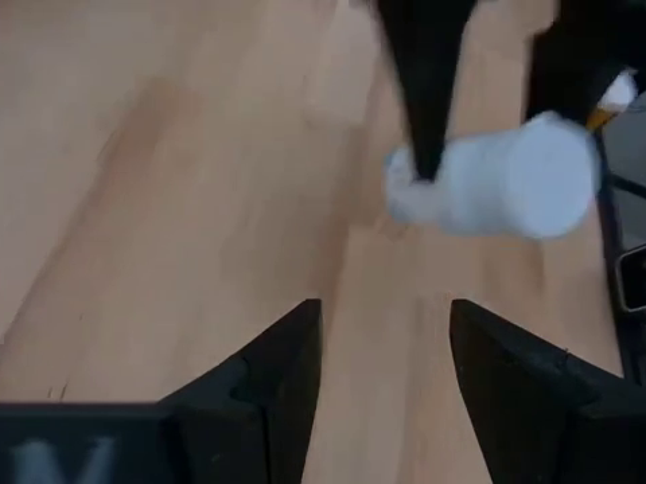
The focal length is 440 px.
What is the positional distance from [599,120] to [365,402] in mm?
264

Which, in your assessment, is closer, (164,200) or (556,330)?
(164,200)

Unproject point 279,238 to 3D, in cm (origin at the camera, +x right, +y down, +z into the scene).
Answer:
(-2.4, -0.2, 24.7)

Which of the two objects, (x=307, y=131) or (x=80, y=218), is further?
(x=307, y=131)

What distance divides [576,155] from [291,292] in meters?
0.150

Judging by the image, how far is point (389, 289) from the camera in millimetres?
252

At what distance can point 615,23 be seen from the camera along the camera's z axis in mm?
155

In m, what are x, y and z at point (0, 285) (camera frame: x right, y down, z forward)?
(-0.142, 0.019, 0.200)

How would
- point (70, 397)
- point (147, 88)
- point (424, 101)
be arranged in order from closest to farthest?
point (424, 101), point (70, 397), point (147, 88)

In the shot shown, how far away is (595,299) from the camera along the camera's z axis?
293 mm

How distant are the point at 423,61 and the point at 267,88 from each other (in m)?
0.166

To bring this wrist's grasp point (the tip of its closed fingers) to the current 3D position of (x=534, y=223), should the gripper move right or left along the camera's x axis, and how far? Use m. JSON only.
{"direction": "right", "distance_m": 0.055}

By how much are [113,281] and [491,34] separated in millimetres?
387

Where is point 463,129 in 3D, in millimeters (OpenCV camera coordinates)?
(109, -87, 331)

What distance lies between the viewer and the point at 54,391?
0.616ft

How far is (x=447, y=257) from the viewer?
27.4 centimetres

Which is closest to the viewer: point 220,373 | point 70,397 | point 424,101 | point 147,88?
point 220,373

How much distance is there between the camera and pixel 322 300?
238mm

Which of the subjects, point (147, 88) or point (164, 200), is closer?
point (164, 200)

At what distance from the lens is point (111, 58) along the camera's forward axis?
0.270 metres

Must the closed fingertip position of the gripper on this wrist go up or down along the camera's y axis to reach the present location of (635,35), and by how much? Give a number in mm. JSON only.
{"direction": "up", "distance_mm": 96}

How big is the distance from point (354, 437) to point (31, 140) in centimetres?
22.4

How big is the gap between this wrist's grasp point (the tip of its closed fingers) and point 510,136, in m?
0.082

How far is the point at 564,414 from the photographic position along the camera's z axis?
5.8 cm

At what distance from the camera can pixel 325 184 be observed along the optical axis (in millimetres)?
272

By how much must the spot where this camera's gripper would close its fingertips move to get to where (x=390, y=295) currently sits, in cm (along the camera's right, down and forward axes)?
(2.2, 1.1, 14.3)

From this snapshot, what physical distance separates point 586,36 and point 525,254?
160 mm
